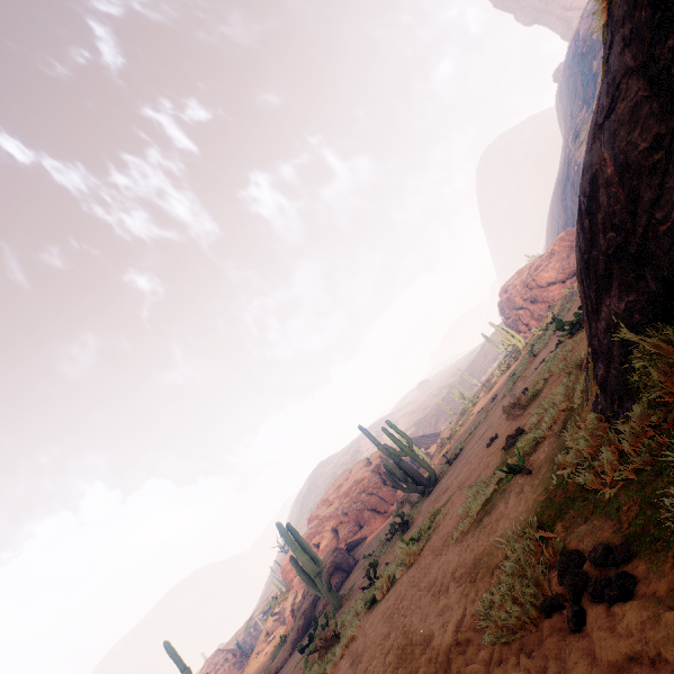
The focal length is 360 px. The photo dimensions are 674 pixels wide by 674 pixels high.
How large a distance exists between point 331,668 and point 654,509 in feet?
24.9

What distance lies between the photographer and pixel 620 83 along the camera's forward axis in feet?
9.46

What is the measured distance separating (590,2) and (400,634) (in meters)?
93.1

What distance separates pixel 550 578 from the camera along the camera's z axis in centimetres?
266

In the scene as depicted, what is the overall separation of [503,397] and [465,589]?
1252 centimetres

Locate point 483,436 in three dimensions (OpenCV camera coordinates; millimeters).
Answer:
(4944, 3320, 12108)

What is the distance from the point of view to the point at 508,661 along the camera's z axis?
2.45 metres

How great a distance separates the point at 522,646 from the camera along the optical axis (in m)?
2.45

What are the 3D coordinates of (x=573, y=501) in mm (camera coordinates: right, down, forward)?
(2097, 1451, 3185)

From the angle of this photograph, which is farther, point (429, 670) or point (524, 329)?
point (524, 329)

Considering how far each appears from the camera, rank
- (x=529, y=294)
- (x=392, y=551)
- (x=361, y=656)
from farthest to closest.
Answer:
(x=529, y=294)
(x=392, y=551)
(x=361, y=656)

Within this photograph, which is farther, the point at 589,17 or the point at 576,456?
the point at 589,17

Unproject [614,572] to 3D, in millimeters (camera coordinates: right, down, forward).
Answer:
(1513, 1275, 1959)

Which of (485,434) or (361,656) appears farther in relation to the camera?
(485,434)

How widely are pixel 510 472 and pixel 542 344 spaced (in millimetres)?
12133

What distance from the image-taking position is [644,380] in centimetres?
271

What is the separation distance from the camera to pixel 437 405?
74627 mm

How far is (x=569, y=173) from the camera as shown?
56098mm

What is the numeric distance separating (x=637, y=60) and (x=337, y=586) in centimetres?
2086

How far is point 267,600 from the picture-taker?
58.7m

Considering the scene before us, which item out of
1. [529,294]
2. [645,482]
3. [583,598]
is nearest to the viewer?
[583,598]

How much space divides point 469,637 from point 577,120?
7873cm

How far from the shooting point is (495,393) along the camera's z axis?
1982cm
